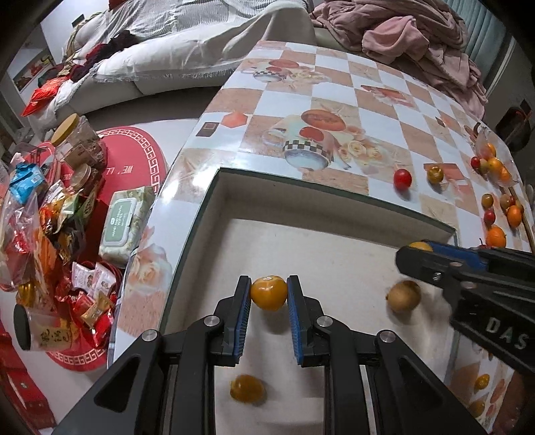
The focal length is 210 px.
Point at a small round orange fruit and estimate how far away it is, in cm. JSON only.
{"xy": [268, 293], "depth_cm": 11.0}
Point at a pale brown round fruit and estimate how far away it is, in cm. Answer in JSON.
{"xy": [404, 296], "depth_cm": 11.8}
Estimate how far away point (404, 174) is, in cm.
16.8
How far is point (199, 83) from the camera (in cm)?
84.4
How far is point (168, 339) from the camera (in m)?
0.07
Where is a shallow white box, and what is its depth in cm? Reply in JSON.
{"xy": [334, 214], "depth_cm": 16.0}
